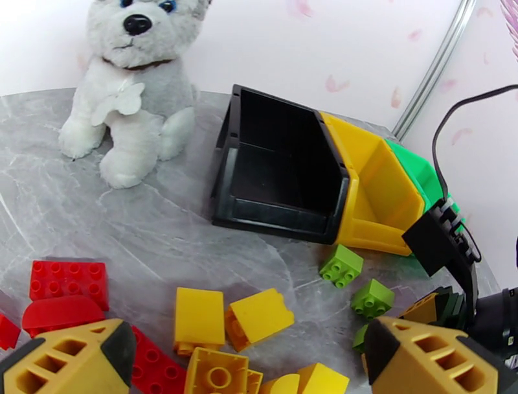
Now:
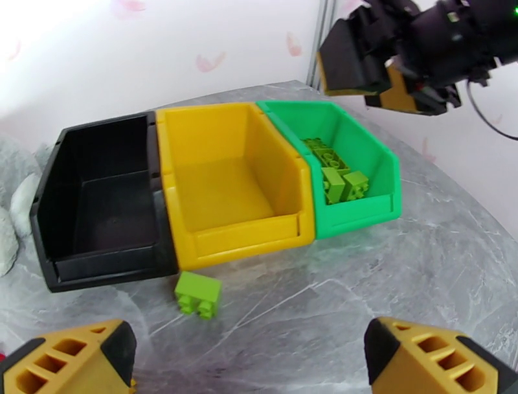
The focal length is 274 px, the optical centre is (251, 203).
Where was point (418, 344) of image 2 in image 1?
on the gripper
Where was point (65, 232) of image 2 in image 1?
hidden
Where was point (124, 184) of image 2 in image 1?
[267, 157]
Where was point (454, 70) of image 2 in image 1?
moved
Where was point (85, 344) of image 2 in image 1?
on the gripper
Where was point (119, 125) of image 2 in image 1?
[289, 108]
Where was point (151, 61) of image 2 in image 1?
[296, 62]
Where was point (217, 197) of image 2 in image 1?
hidden
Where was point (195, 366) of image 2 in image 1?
[327, 321]
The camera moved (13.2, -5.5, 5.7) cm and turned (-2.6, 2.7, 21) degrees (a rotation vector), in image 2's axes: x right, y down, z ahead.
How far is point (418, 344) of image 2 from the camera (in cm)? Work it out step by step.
Same point in image 1: it moves with the camera, so can't triangulate
Depth ≈ 6.8 cm
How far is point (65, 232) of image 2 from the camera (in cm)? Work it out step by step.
Same point in image 1: hidden, so can't triangulate
Depth ≈ 21.8 cm
